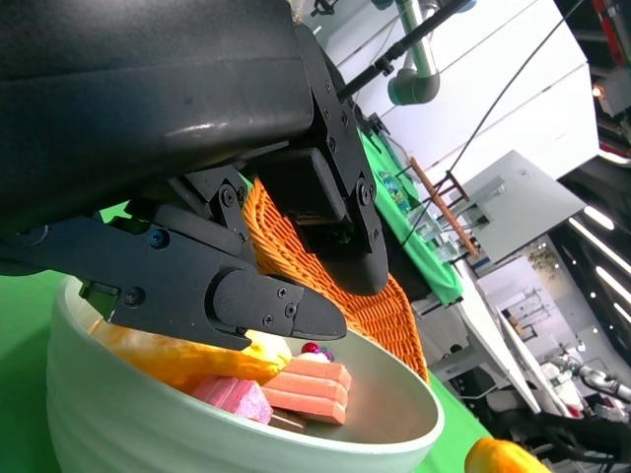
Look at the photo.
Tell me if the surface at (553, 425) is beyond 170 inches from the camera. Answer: nope
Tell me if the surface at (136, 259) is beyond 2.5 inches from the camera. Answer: yep
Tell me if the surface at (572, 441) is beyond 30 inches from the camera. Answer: yep
